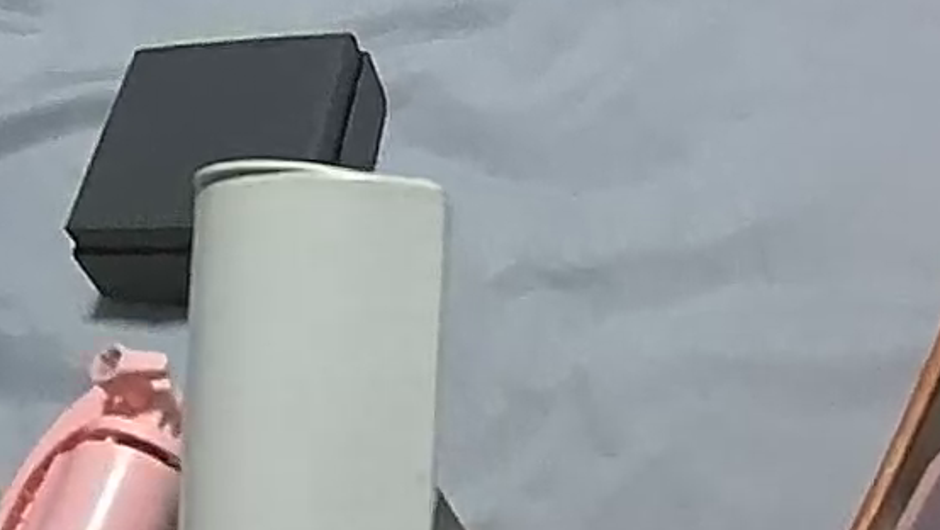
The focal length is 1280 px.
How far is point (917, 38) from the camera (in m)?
0.287
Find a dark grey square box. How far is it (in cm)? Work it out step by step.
Position in the image: (192, 109)
Edges: (71, 244), (354, 37)
Span in pixels = √((354 - 71)² + (244 - 37)²) = 351 px
Real span ≈ 8.7 cm
Distance from the camera = focal length · real span / span in pixels = 1280 · 8.7 / 351 = 31.7 cm
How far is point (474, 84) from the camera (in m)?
0.327
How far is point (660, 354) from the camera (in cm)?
27.1
